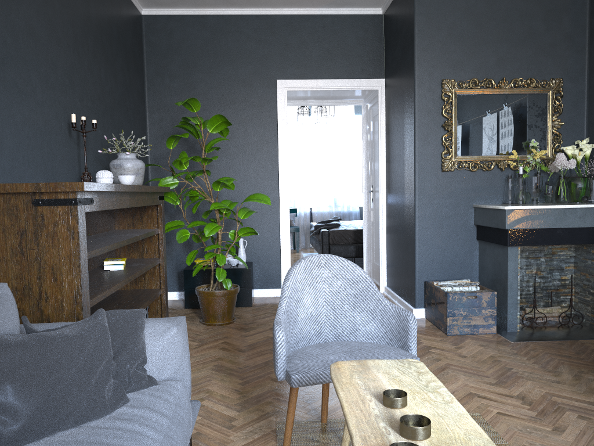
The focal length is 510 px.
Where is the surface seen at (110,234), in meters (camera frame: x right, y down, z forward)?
(-1.27, 0.02, 3.50)

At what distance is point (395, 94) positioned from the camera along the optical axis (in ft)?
16.3

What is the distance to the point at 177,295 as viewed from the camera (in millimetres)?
5465

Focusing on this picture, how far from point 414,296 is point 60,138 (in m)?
3.04

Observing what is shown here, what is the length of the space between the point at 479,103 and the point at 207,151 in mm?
2322

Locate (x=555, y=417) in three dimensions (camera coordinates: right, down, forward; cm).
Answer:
(124, 90, 248)

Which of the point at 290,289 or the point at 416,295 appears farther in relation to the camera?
the point at 416,295

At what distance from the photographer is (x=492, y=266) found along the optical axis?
4.20 m

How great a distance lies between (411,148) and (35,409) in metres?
3.71

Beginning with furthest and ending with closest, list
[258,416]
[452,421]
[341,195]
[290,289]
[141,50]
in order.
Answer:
1. [341,195]
2. [141,50]
3. [258,416]
4. [290,289]
5. [452,421]

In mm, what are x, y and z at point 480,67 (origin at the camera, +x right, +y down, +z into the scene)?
(1552, -1386, 4348)

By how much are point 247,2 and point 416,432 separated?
4875mm

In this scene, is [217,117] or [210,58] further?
[210,58]

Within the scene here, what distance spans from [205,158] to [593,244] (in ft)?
10.7

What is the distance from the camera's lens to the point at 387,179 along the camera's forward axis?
539 centimetres

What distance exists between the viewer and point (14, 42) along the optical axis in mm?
2579

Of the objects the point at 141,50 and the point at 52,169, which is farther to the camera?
the point at 141,50

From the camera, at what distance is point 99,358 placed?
1.62 m

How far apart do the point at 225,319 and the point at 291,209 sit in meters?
5.74

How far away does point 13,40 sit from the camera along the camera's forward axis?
2.57 metres

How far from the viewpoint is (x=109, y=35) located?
4159 millimetres

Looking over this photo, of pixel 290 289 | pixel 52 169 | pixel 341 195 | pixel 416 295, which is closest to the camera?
pixel 290 289

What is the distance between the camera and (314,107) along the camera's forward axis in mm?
9921
